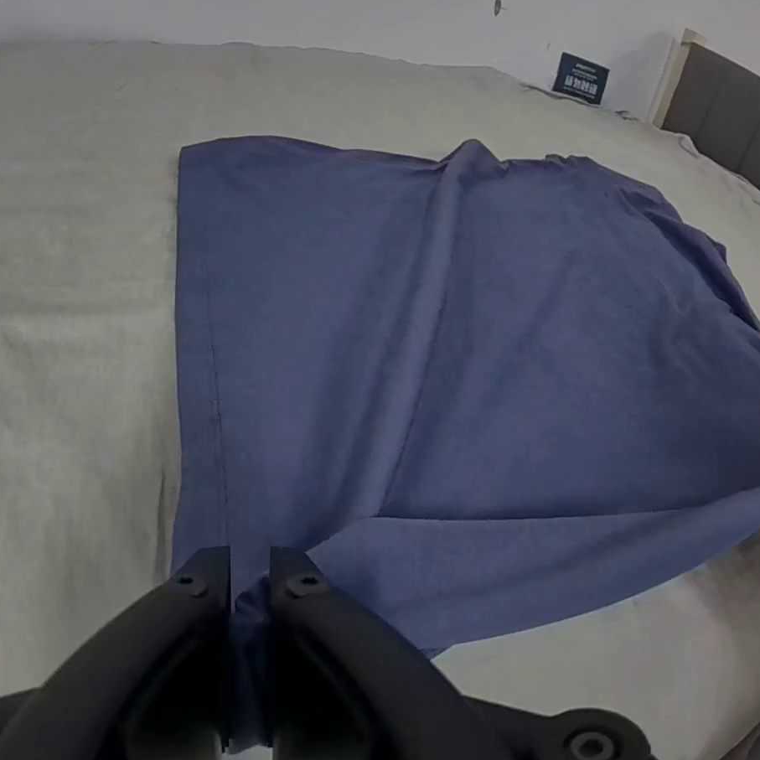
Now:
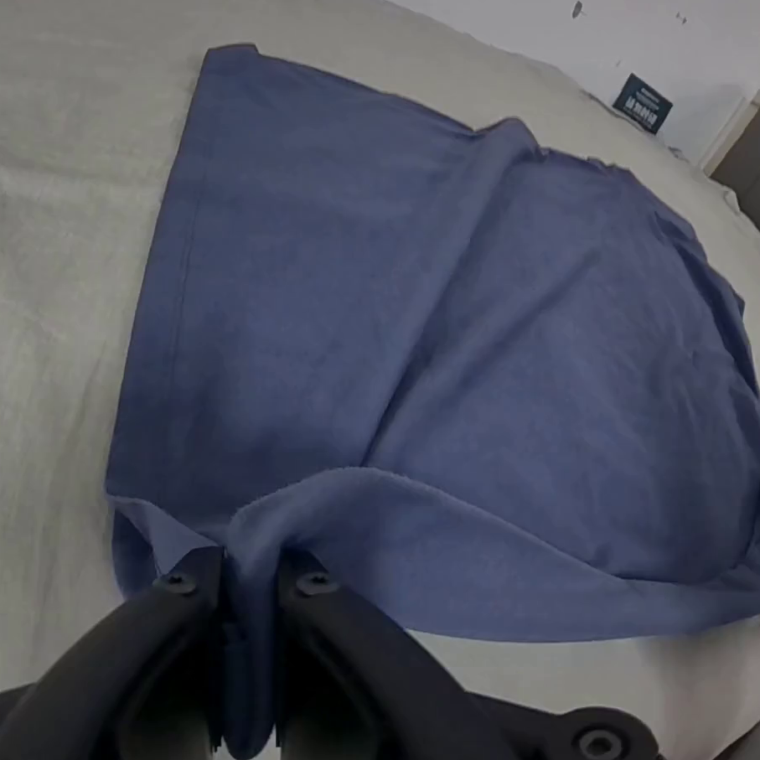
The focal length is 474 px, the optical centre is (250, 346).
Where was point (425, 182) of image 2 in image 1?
[404, 232]
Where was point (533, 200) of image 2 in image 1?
[504, 217]
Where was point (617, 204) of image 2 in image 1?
[583, 193]
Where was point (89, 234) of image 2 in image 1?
[117, 366]
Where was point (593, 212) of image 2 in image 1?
[563, 209]
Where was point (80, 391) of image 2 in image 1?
[153, 517]
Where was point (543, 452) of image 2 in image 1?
[572, 459]
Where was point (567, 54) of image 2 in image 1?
[498, 51]
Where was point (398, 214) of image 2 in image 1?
[389, 273]
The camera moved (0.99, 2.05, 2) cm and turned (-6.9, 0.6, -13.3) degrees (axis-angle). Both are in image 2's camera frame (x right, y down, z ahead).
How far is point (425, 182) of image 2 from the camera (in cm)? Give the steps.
Match in image 1: (404, 232)
Lens distortion: too large to triangulate
Depth ~ 32.2 cm
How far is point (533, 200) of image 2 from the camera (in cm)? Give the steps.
Match in image 1: (504, 217)
Lens distortion: too large to triangulate
Depth ~ 35.9 cm
